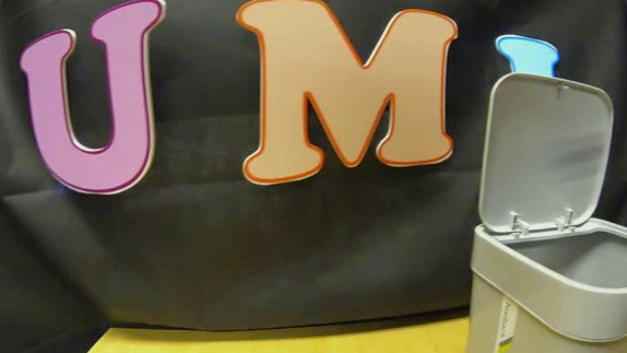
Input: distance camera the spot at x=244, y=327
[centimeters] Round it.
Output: 53 centimeters.
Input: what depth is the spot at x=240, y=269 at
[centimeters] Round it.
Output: 50 centimeters.
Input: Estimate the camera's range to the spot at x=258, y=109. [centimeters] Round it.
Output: 46 centimeters.
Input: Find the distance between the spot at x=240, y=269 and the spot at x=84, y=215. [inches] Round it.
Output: 11 inches.
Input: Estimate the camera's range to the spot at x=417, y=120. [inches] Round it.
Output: 19 inches.
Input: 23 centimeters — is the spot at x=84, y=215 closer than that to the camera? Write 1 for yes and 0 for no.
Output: 0
